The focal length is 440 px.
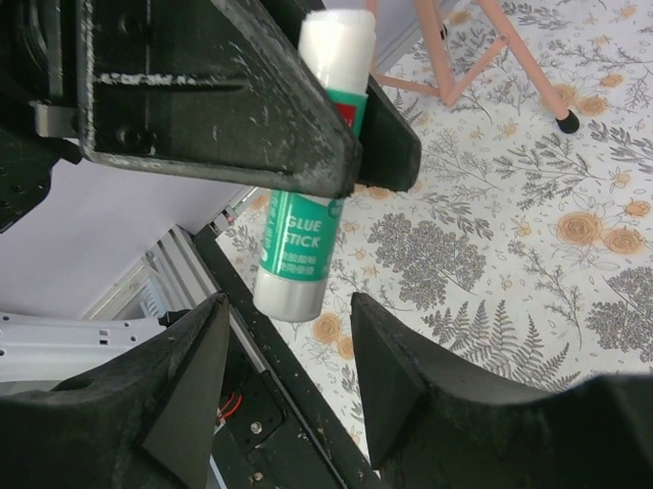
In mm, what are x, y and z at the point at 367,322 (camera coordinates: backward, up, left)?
(-118, -21, -11)

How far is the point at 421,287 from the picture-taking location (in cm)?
53.3

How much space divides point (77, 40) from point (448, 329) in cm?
45.6

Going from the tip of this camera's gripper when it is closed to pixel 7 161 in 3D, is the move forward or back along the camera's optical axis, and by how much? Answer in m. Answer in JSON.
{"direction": "forward", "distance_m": 0.052}

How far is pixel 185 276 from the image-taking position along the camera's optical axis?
706mm

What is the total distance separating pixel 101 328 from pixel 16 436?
17.28 inches

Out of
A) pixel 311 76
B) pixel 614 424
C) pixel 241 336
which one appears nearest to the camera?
pixel 614 424

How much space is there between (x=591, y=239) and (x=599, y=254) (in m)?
0.017

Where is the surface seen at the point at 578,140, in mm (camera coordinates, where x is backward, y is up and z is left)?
(-532, 121, -289)

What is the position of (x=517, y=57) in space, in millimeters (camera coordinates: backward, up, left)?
(-479, 196, -199)

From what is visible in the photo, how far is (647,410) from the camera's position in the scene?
3.4 centimetres

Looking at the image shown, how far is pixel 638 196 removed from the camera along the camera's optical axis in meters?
0.480

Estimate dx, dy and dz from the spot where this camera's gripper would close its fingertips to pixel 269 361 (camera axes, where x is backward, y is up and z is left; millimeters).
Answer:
(-432, -135, 63)

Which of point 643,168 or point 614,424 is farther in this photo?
point 643,168

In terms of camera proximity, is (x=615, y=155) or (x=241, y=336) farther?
(x=241, y=336)

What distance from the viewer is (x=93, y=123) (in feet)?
0.391

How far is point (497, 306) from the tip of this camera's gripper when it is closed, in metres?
0.396

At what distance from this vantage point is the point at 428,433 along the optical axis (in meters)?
0.066

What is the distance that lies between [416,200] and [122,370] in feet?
1.762

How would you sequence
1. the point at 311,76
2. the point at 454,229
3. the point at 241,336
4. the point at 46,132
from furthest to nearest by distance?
the point at 241,336 > the point at 454,229 > the point at 46,132 > the point at 311,76

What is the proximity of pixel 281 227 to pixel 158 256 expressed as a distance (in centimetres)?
70.2

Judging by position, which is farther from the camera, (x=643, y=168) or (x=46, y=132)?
(x=643, y=168)

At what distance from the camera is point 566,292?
46.8 cm

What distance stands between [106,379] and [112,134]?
0.252ft

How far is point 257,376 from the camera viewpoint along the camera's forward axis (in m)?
0.564

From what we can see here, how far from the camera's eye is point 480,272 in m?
0.513

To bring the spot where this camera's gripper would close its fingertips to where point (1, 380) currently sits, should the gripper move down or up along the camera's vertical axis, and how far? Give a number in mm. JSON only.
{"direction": "down", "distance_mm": 98}
